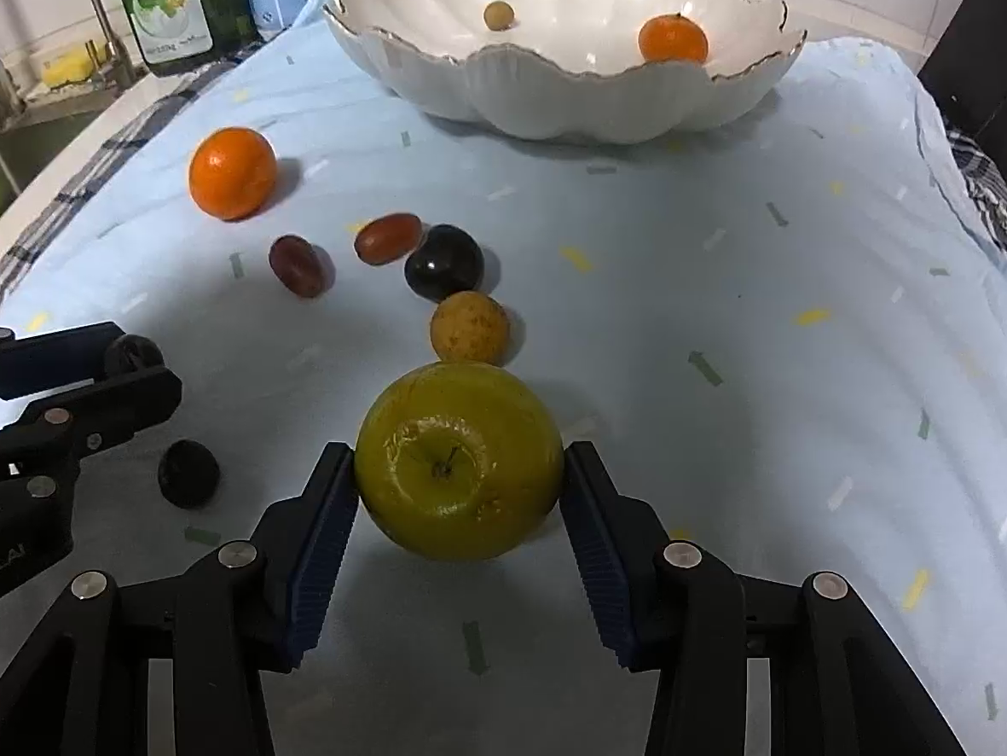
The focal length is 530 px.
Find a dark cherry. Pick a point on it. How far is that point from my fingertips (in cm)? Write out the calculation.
Where the fingertips would meet: at (463, 456), depth ~ 12.9 cm
Dark cherry: at (443, 265), depth ~ 18.5 cm
Ahead = object depth - fingertip depth = 18.5 - 12.9 = 5.6 cm
Right of the fingertips ~ -0.6 cm
Down from the fingertips ~ -5.3 cm
Total distance = sqrt(ahead**2 + right**2 + down**2) = sqrt(5.6**2 + (-0.6)**2 + (-5.3)**2) = 7.7 cm
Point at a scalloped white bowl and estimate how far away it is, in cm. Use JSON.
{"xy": [567, 72], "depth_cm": 18.5}
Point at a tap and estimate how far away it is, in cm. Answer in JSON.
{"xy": [121, 72], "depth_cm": 42.5}
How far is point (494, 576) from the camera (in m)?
0.13
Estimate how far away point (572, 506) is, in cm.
10.1
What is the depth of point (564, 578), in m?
0.13
